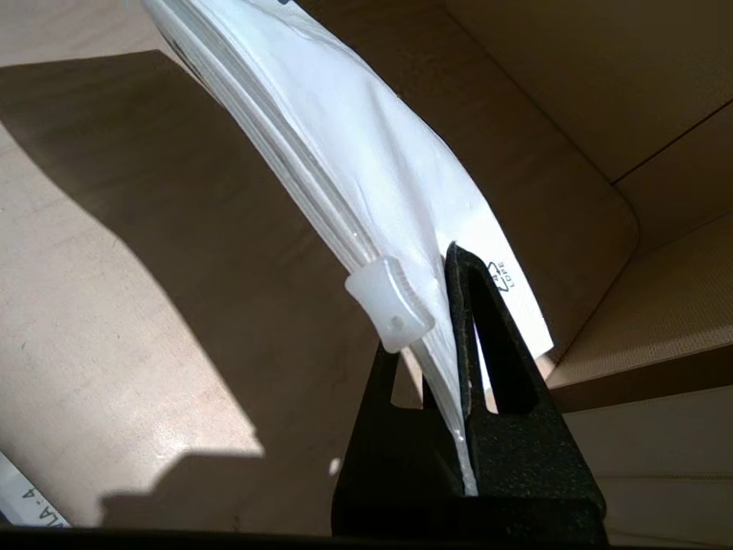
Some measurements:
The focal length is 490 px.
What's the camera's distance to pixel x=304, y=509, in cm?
21.3 cm, roughly.
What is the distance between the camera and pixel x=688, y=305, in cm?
I'd estimate 21.5 cm.
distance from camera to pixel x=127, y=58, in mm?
Estimated at 264 mm.
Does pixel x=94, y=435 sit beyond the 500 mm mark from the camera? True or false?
False.
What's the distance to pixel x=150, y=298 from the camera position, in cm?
About 22.5 cm.
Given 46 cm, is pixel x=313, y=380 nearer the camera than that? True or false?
True.
